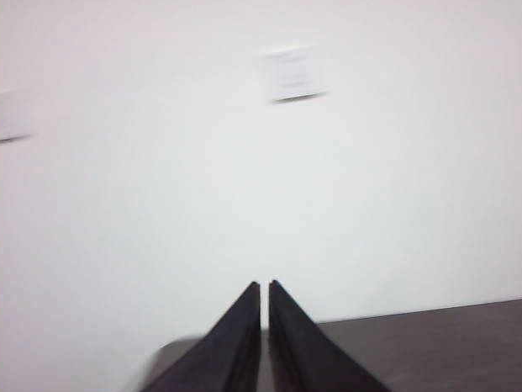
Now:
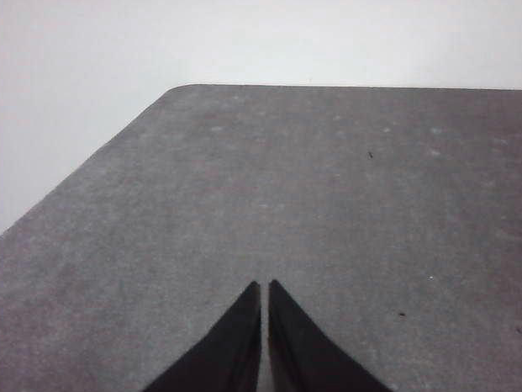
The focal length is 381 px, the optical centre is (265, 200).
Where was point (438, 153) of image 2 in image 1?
out of view
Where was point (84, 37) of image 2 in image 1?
[73, 322]
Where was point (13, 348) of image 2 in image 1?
out of view
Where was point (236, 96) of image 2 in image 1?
hidden
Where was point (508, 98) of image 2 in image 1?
[442, 321]
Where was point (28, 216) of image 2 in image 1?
out of view
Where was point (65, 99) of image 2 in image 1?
[51, 378]
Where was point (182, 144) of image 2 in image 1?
out of view
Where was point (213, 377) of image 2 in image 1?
on the gripper
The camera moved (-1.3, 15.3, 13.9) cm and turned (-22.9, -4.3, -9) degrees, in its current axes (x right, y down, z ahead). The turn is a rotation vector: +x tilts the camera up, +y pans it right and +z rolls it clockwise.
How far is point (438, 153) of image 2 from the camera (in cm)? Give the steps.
Match in image 1: out of view, so can't triangulate
Depth: about 46.5 cm
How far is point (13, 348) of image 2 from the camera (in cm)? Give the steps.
Match in image 1: out of view, so can't triangulate
Depth: about 24.3 cm
